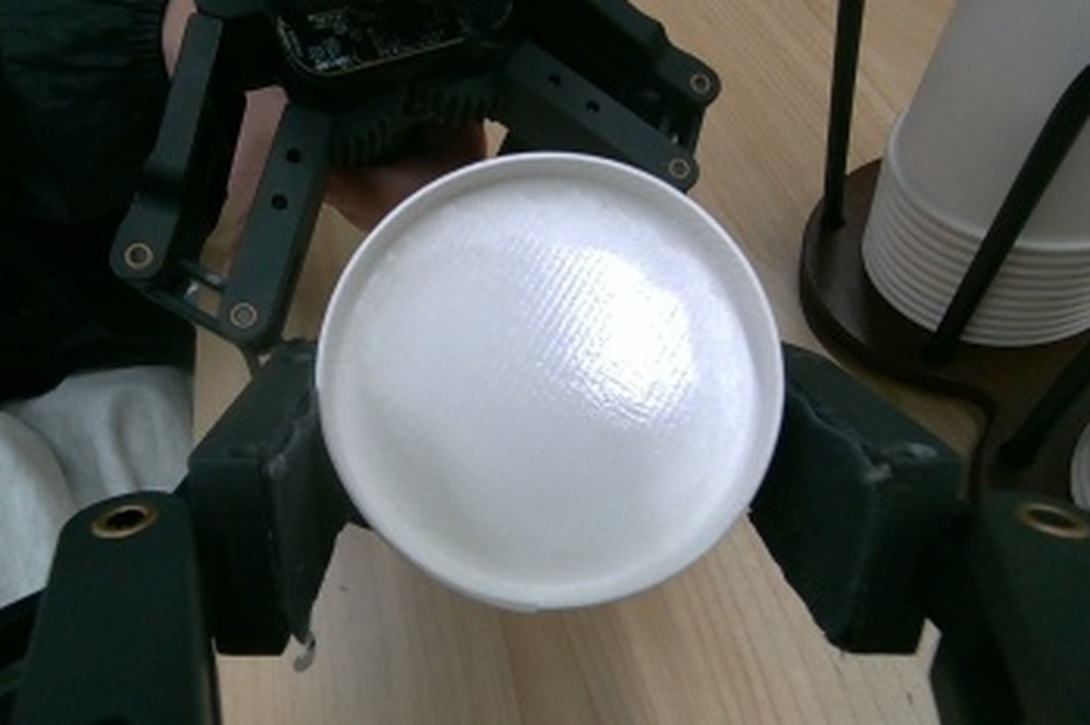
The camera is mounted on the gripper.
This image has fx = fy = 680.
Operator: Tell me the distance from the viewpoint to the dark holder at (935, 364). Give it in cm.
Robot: 21.7
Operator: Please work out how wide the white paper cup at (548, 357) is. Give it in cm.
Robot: 5.5
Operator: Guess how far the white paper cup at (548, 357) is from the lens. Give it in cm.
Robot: 8.4
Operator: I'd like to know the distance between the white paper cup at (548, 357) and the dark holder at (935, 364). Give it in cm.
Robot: 19.1
